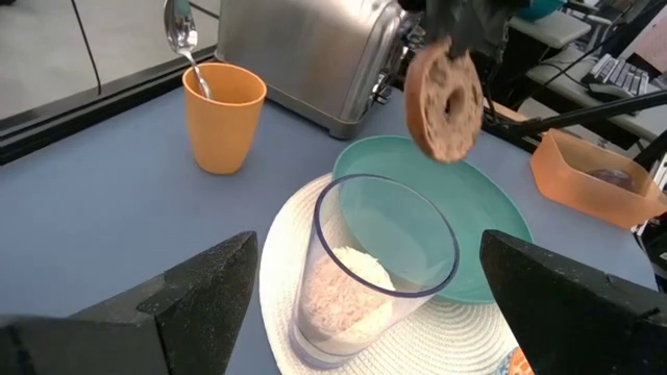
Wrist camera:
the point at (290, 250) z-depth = 33.7 cm.
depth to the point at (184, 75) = 32.4 cm.
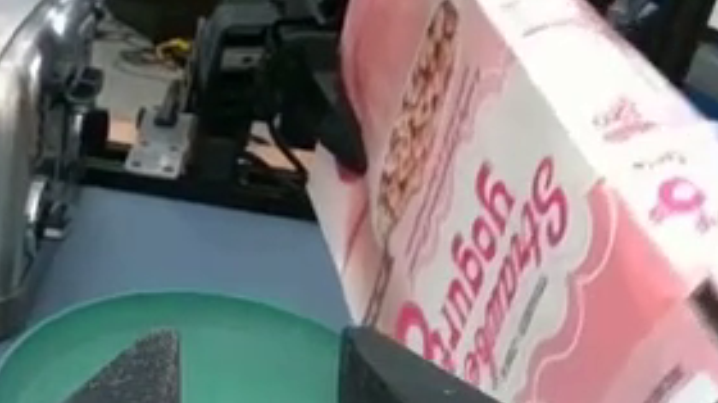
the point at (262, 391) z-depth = 52.8 cm.
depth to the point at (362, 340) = 10.5 cm.
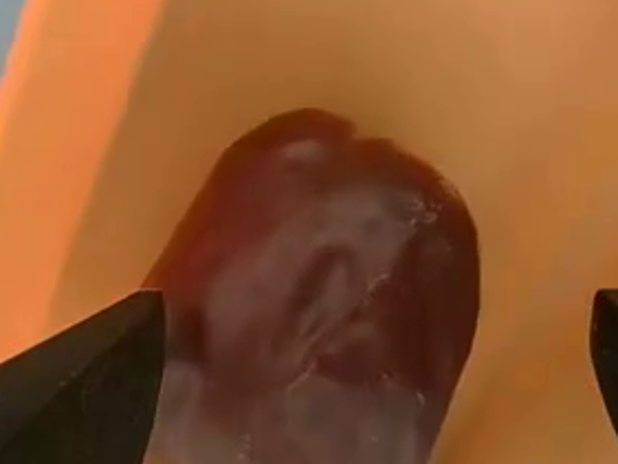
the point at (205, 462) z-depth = 11.9 cm.
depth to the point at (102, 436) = 8.3 cm.
